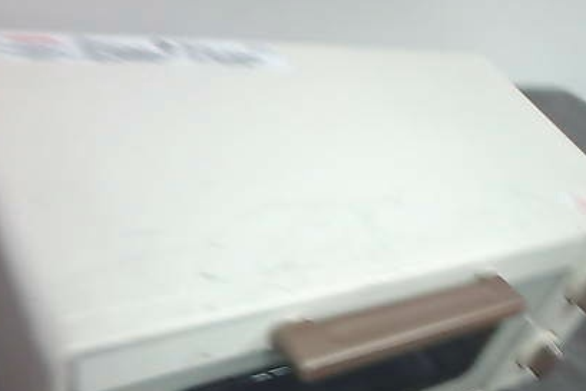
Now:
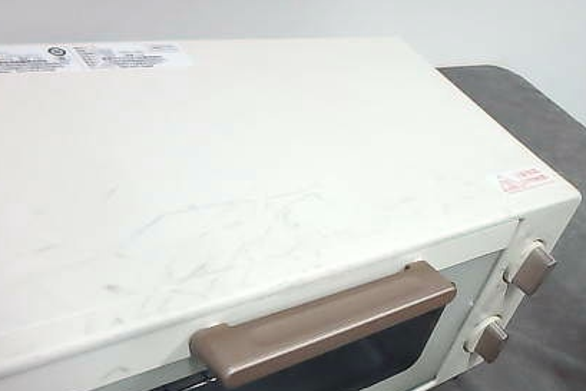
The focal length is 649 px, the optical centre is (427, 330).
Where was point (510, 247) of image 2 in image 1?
[575, 265]
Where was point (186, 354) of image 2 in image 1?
[264, 346]
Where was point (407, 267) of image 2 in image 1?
[478, 276]
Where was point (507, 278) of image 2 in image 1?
[568, 296]
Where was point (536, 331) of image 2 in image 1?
[585, 352]
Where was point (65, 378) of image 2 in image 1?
[153, 359]
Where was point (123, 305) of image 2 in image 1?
[214, 293]
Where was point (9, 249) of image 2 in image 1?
[109, 229]
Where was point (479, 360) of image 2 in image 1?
[529, 375]
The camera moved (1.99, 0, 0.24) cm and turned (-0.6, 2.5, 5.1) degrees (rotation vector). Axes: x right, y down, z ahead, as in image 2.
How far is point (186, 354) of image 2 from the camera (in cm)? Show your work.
Same point in image 1: (264, 346)
Lens distortion: small
Without the rotation = (264, 346) rotated by (0.6, -2.5, -5.1) degrees = (235, 355)
Parallax in x = 235 - 186 = 49 px
Pixels from centre = 235 - 427 = -192 px
Depth = (focal length * move right - pixels from centre * move ahead) / parallax = (649 * 1.99 - (-192) * 0.24) / 49 = (1291.51 - (-46.08)) / 49 = 1337.59 / 49 = 27.3 cm
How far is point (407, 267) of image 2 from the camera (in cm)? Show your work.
Same point in image 1: (478, 276)
Lens distortion: small
Without the rotation = (478, 276) rotated by (0.6, -2.5, -5.1) degrees = (444, 266)
Parallax in x = 444 - 407 = 37 px
Pixels from centre = 444 - 427 = 17 px
Depth = (focal length * move right - pixels from centre * move ahead) / parallax = (649 * 1.99 - 17 * 0.24) / 37 = (1291.51 - 4.08) / 37 = 1287.43 / 37 = 34.8 cm
